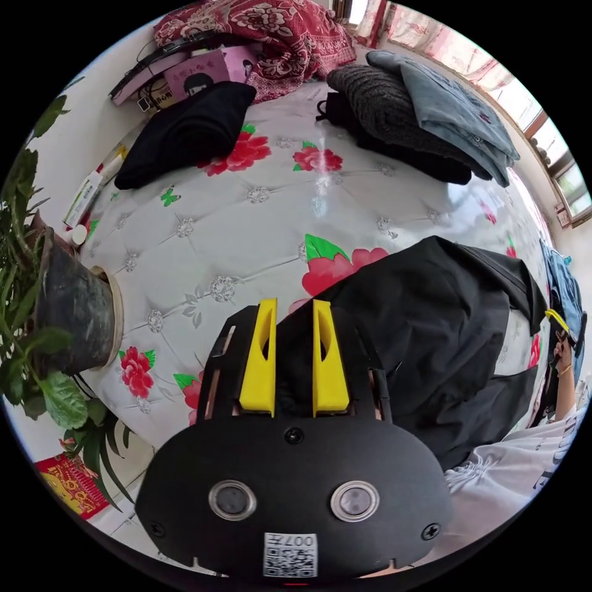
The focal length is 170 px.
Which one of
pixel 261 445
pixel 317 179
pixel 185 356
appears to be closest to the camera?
pixel 261 445

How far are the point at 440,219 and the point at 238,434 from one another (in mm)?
394

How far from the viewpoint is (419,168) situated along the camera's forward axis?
0.807ft

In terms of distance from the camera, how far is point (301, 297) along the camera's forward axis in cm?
20.7

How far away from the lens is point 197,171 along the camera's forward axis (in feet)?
0.767

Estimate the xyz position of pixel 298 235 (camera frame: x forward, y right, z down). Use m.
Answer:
(0.218, 0.001, -0.084)

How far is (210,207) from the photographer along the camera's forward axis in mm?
223

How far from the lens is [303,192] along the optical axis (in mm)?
228

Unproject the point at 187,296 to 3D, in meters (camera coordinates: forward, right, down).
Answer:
(0.206, -0.148, -0.005)

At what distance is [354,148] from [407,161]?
4.55 inches

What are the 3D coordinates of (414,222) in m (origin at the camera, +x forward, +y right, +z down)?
(0.229, 0.192, -0.127)

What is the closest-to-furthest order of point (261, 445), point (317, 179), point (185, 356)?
point (261, 445), point (185, 356), point (317, 179)

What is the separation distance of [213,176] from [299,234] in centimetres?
19.5

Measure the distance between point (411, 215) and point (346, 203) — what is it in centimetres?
11.6

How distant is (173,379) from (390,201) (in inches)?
16.68

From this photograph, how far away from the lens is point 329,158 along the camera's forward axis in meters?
0.242

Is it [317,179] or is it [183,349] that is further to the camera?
[317,179]

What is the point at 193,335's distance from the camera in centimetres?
20.0

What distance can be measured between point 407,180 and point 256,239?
0.304 meters

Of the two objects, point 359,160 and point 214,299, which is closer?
point 214,299

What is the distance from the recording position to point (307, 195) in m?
0.228

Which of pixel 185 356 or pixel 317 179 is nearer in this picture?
pixel 185 356

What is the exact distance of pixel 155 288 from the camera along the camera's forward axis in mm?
207
